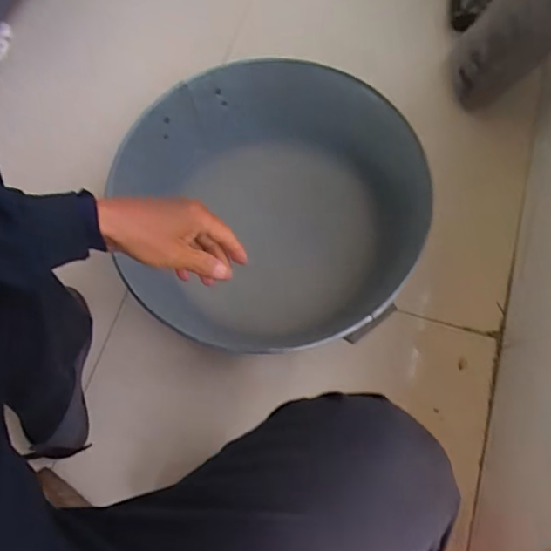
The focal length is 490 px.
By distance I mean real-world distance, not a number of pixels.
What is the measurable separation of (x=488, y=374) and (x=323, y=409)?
52.1cm

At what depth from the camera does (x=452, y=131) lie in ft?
3.366

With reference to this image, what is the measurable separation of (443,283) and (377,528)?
3.205 ft

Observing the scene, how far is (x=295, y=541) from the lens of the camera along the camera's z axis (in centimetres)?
30.0

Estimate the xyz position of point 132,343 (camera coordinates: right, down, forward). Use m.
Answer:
(-0.231, 0.109, 0.787)

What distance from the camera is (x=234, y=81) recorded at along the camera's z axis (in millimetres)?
803

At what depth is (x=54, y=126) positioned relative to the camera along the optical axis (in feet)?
3.500

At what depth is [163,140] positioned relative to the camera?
32.37 inches

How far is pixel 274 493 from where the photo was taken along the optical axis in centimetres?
31.4

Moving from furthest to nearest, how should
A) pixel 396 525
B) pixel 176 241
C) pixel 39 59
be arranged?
pixel 39 59, pixel 176 241, pixel 396 525

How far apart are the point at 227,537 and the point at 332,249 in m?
0.545

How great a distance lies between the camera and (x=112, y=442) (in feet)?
2.554

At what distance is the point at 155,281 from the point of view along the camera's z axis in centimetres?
74.4

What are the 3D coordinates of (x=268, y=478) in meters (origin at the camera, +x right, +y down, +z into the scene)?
(-0.005, 0.135, 0.324)

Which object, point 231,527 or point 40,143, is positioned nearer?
point 231,527

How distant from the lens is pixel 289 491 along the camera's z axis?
30.9cm

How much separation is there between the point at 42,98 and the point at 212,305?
0.653 m

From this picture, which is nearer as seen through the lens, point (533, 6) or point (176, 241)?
point (176, 241)

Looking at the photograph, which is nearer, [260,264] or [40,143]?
[260,264]

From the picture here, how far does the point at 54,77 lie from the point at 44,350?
69.1 cm

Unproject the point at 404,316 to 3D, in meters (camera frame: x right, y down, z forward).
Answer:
(0.219, 0.069, 0.822)

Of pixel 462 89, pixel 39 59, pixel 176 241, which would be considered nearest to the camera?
pixel 176 241

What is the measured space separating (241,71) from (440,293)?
2.378 ft
